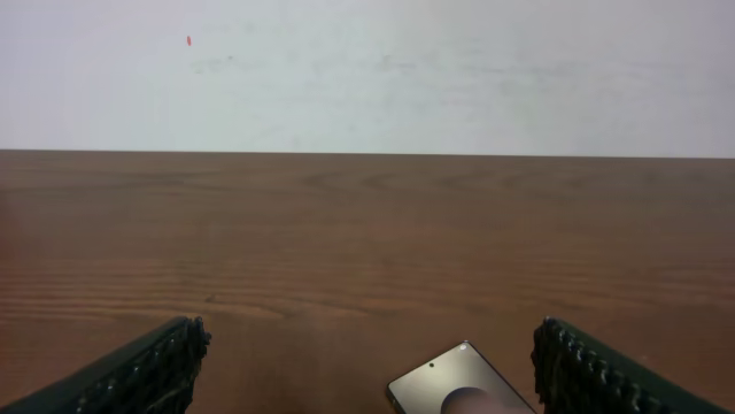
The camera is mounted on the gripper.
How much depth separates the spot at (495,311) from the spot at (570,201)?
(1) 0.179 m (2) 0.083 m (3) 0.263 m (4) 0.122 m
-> (1)
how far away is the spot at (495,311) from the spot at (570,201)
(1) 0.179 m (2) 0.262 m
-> (2)
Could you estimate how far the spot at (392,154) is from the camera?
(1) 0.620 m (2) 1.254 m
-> (1)
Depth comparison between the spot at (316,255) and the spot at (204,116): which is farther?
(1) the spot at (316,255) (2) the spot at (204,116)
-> (2)
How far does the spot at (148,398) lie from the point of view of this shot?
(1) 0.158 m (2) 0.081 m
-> (2)
